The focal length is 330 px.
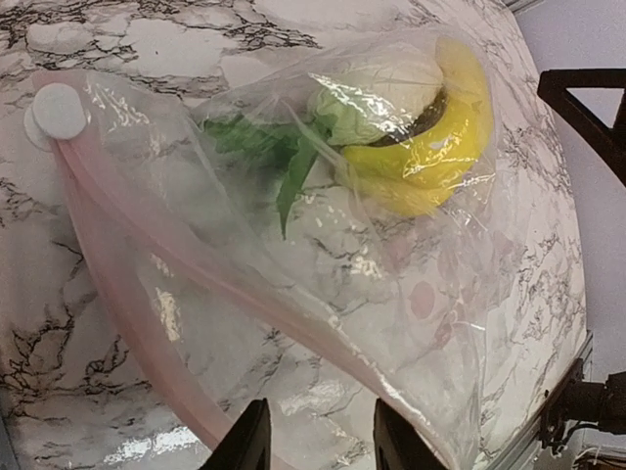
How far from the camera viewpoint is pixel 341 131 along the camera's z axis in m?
0.168

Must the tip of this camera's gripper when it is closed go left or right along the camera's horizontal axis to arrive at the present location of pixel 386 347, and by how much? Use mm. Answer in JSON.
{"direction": "right", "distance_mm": 41}

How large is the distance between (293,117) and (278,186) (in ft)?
0.128

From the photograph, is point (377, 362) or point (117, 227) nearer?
point (117, 227)

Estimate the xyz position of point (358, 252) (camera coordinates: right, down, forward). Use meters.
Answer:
(0.023, 0.006, 0.194)

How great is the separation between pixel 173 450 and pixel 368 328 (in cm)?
12.7

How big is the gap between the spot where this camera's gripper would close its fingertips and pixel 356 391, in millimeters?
97

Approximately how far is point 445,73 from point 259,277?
0.184 metres

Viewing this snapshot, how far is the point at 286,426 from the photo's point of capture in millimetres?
155

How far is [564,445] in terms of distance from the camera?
0.387 meters

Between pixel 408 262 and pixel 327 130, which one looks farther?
pixel 408 262

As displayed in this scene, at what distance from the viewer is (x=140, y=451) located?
0.115 metres

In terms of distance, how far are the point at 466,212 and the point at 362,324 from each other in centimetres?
14.5

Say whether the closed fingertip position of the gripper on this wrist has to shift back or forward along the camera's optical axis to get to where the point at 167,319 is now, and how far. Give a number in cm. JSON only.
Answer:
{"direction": "forward", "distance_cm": 4.1}

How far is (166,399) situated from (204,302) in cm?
5.0

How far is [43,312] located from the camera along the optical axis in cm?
10.3

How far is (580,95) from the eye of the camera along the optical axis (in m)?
0.468

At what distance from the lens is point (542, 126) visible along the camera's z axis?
43.7 centimetres

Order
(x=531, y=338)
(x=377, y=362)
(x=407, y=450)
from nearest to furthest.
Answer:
1. (x=407, y=450)
2. (x=377, y=362)
3. (x=531, y=338)

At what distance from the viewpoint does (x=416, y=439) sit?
0.219 ft

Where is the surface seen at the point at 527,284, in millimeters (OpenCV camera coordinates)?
(236, 48, 321)

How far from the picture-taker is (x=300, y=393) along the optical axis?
0.162m

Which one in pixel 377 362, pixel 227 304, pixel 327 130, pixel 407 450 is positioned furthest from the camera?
pixel 377 362

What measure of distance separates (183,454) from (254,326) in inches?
2.92

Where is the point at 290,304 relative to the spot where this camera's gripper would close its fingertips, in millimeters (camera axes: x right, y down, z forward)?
(-15, -21, 74)

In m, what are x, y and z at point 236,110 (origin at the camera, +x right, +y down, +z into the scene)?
(-0.044, -0.070, 0.163)
